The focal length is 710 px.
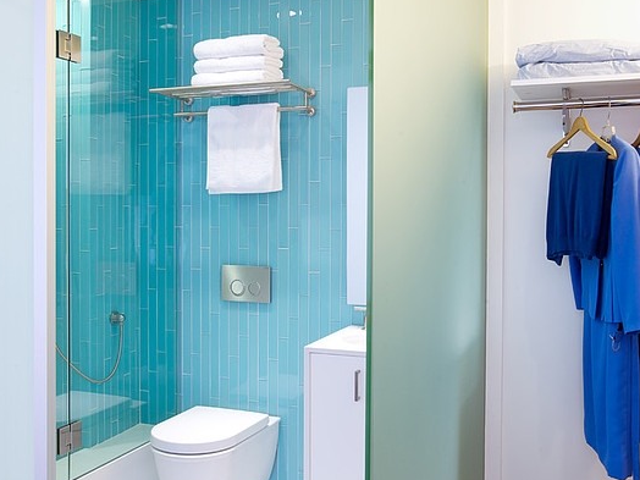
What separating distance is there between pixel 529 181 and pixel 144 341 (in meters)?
1.53

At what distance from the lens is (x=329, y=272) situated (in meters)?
2.44

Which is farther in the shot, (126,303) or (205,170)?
(205,170)

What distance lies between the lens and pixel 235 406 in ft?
8.23

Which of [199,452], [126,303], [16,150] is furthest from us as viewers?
[199,452]

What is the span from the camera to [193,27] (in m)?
2.32

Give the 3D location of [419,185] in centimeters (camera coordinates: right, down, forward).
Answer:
(25, -14, 181)

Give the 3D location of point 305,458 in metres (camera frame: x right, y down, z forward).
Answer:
(-0.05, 0.72, 2.35)

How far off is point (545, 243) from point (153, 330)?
4.84 ft

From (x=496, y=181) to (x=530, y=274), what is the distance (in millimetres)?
376

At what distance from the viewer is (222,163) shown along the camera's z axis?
2.35 m

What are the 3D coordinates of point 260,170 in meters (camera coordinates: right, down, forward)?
(-0.20, -0.23, 2.35)

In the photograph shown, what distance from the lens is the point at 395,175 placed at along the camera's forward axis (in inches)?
63.2

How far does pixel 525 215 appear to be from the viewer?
271 centimetres

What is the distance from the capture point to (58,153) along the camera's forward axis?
4.75 ft

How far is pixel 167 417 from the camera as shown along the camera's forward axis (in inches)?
94.3

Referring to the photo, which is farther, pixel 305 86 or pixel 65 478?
pixel 305 86

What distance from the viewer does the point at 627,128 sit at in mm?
2544

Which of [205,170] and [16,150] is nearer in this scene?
[16,150]

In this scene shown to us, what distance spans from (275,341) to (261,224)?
1.34 feet

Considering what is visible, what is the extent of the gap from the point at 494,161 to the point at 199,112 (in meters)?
1.15

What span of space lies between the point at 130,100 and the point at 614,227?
1495mm

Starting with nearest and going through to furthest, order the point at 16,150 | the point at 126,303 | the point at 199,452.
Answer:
1. the point at 16,150
2. the point at 126,303
3. the point at 199,452
